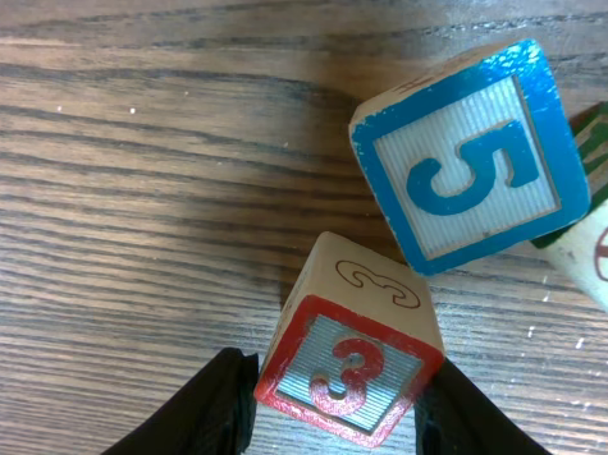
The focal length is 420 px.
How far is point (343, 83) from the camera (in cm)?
9.2
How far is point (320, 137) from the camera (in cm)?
9.6
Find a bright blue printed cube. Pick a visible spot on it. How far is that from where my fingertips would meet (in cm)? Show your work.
Where the fingertips would meet: at (316, 372), depth ≈ 9.5 cm
Bright blue printed cube: at (465, 148), depth ≈ 6.4 cm
Forward = object depth - fingertip depth = 6.4 - 9.5 = -3.1 cm
Right of the fingertips ≈ 2.3 cm
Down from the fingertips ≈ -4.6 cm
Distance = √(forward² + right² + down²) = √((-3.1)² + 2.3² + (-4.6)²) = 6.0 cm
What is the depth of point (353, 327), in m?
0.079
